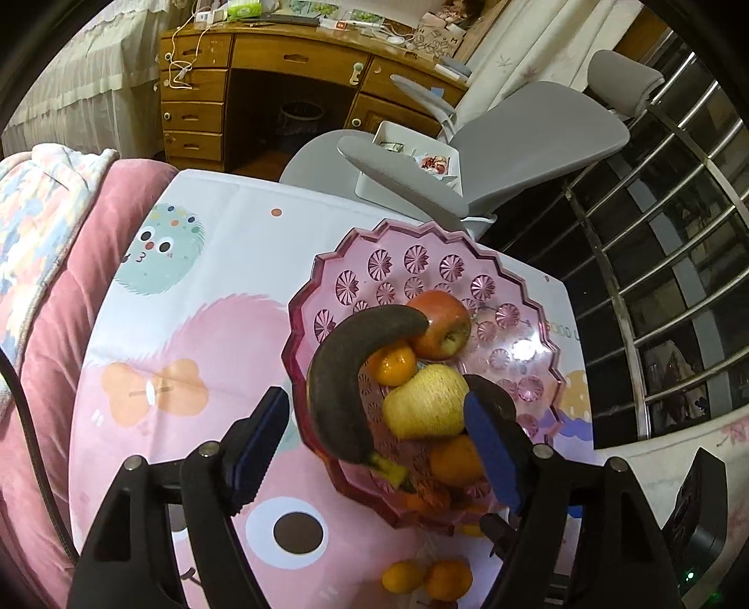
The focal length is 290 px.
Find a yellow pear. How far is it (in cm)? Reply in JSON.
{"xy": [429, 403], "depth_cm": 19.1}
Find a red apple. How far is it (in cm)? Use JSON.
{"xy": [443, 326], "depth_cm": 23.7}
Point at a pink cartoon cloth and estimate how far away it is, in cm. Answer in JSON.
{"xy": [197, 337], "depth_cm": 21.9}
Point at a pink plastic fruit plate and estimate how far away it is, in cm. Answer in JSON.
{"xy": [422, 256], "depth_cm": 28.3}
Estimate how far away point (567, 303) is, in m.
0.439
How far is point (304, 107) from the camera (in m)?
1.150
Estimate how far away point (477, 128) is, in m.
0.626
